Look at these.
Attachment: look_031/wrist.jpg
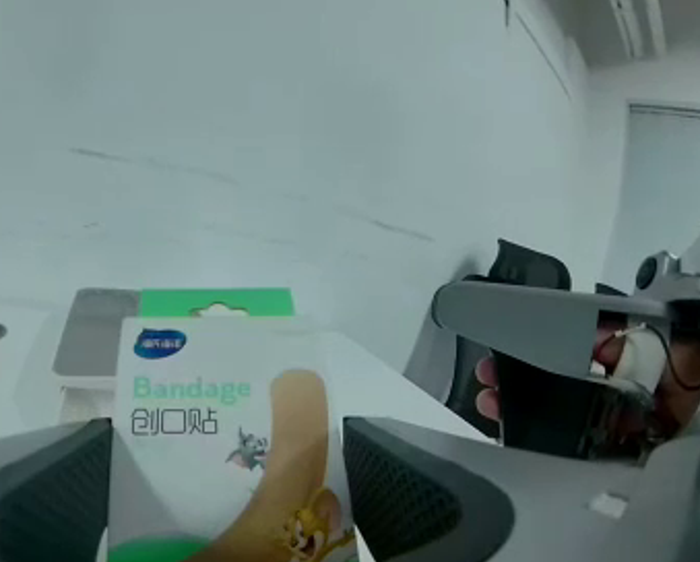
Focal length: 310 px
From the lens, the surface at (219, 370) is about 3 in away.
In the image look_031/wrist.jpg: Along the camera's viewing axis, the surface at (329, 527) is 3 in out.
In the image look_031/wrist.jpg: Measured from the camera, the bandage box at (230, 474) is 3 in away.
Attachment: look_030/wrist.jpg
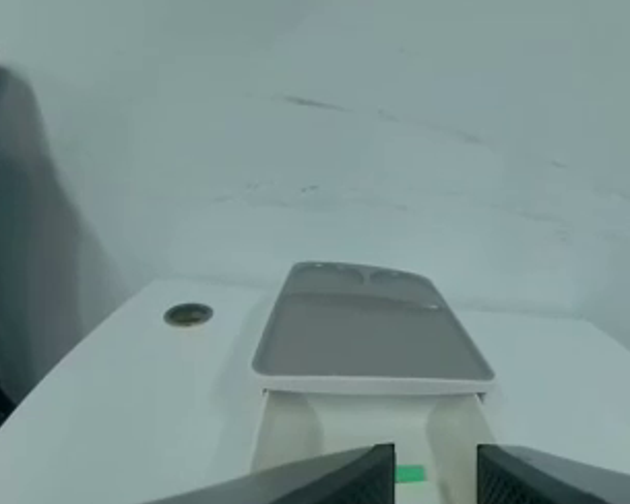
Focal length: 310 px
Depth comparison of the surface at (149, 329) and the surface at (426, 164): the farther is the surface at (426, 164).
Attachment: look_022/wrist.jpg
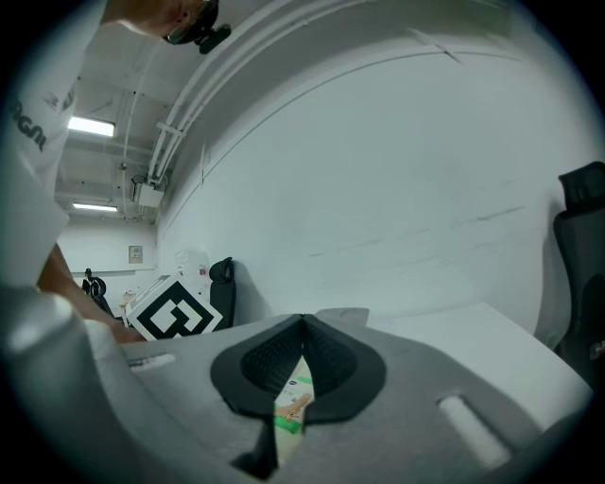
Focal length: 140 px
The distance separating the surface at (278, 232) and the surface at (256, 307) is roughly 20 in.
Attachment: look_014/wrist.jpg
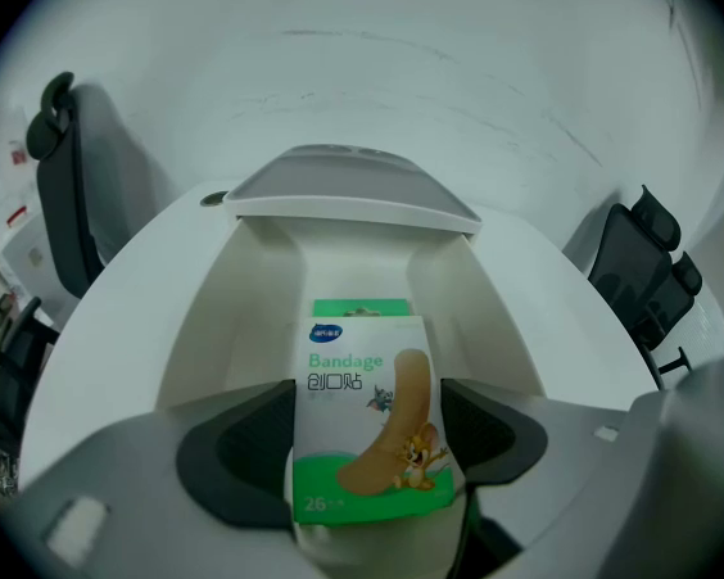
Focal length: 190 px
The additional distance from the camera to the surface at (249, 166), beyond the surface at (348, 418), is 11 in.
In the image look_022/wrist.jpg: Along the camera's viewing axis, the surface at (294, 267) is 28 in out.
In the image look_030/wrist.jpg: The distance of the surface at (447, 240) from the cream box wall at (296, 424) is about 16 in.
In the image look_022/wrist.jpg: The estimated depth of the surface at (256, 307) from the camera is 34 in.
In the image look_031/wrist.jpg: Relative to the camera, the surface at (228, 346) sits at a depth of 4 in.
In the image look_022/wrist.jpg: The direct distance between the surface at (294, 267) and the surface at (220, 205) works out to 36 in.
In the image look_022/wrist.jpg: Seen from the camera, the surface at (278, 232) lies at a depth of 31 in.
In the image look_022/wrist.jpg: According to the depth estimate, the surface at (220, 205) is 44 in from the camera.
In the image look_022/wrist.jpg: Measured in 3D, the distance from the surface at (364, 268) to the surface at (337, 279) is 5 in.
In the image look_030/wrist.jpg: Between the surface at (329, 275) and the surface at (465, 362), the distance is 8 in.
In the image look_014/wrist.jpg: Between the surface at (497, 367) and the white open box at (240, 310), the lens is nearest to the surface at (497, 367).
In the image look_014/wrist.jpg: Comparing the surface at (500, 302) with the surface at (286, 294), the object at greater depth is the surface at (286, 294).
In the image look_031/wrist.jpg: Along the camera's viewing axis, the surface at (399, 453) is 3 in out.
